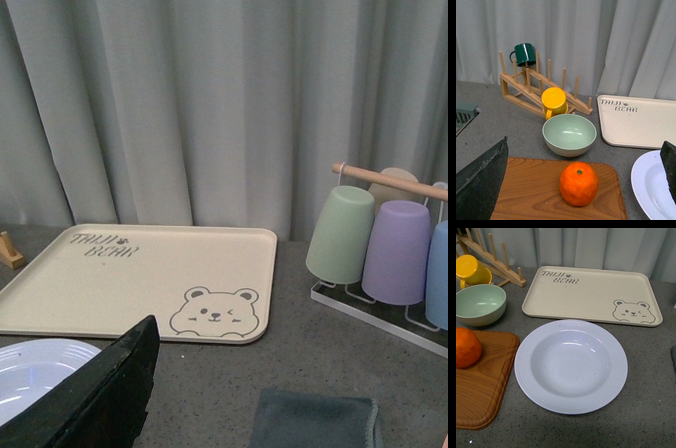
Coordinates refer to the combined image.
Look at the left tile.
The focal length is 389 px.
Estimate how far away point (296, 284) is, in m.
0.57
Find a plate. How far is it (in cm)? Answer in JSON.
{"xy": [14, 375], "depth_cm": 40.7}
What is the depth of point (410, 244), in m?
0.42
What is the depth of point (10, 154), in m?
0.65
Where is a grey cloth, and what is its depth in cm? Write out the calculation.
Position in the image: (312, 429)
Edge pixels: (252, 428), (380, 428)
Size in pixels = 380 − 252 = 128 px
Real size ≈ 12.0 cm
Distance = focal length × real size / size in pixels = 389 × 12.0 / 128 = 36.5 cm
